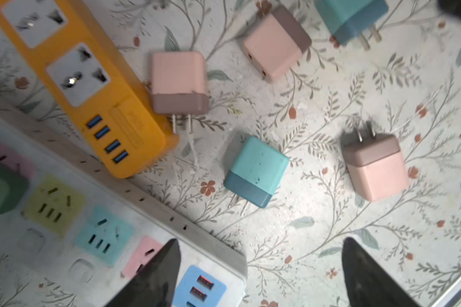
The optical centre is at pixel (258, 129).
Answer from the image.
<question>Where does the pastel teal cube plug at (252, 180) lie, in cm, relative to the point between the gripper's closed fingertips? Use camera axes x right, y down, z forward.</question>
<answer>(-0.6, -1.3, 7.4)</answer>
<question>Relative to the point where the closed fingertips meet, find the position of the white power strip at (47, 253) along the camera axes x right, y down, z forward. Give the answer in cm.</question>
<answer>(-16.1, 3.6, 6.2)</answer>
